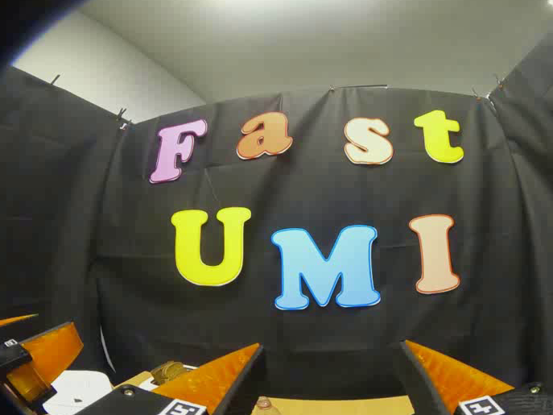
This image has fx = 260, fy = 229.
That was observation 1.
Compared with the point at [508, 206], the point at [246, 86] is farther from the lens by 78.9 in.
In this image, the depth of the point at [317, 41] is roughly 77.1 in.
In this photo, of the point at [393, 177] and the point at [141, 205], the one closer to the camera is the point at [393, 177].
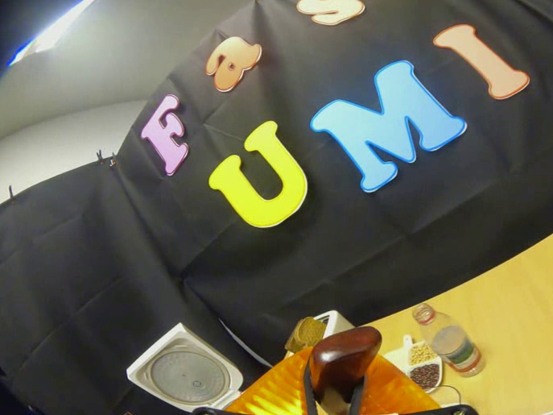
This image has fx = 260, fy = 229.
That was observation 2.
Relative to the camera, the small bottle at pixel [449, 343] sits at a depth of 10.0 in.
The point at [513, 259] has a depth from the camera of 16.3 in.
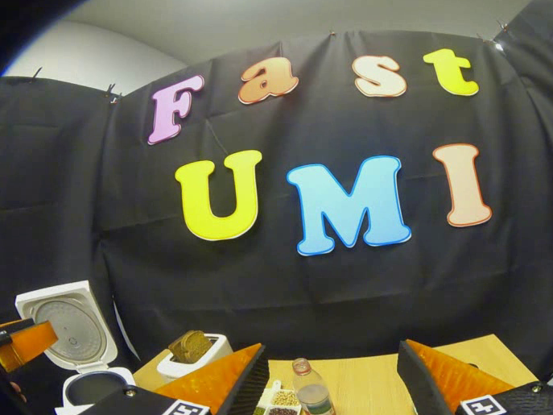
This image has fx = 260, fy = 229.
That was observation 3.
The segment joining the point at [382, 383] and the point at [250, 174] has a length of 31.2 in.
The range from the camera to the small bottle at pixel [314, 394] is 12.9 in.
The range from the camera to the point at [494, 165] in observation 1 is 28.7 in.
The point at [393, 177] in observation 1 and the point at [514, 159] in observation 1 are 20.0 in apart.
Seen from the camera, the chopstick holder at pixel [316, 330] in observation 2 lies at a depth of 20.1 in.
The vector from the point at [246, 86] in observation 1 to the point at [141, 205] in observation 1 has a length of 88.3 in.
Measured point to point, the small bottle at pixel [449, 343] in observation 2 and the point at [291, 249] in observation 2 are 24.4 in apart.
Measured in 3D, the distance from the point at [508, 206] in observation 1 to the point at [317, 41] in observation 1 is 88.8 in.
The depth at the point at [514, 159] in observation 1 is 25.8 in.
